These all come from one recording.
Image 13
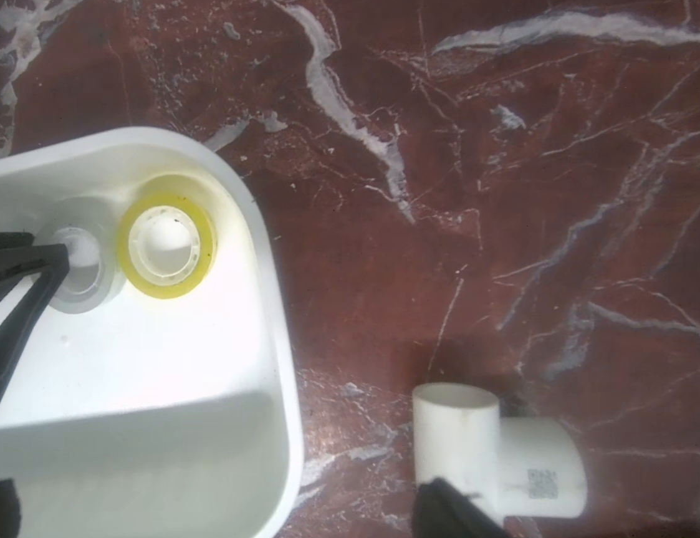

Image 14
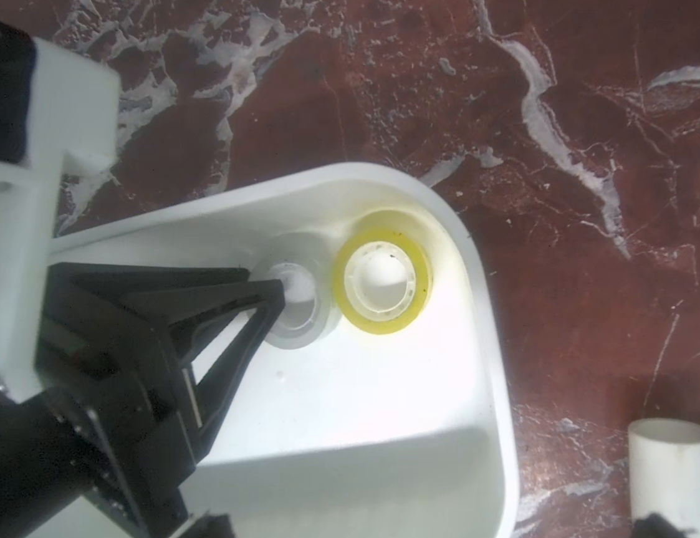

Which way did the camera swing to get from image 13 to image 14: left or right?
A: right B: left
B

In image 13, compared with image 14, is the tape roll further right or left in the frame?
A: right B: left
B

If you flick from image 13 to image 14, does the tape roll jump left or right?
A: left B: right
B

